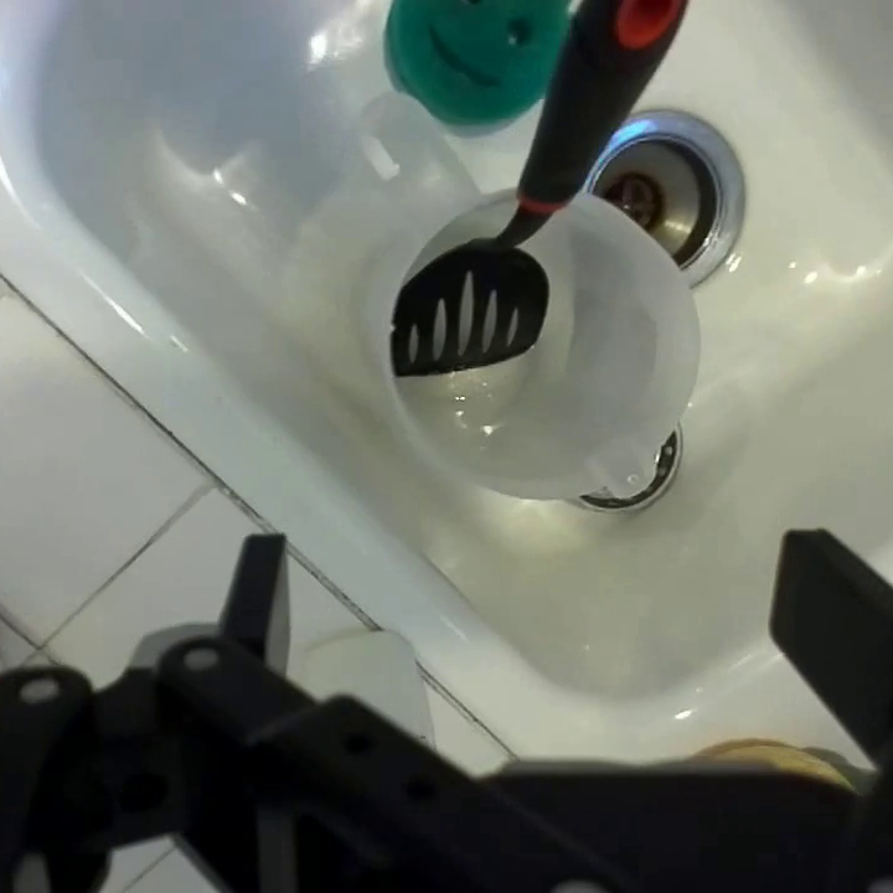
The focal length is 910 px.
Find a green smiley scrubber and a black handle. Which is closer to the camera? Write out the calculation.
Green smiley scrubber: pixel (474, 47), depth ≈ 48.8 cm
Black handle: pixel (584, 84), depth ≈ 26.1 cm
Comparison: 26.1 < 48.8
Closer: black handle
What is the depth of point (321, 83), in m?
0.520
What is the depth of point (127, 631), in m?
0.403
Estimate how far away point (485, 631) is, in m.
0.417
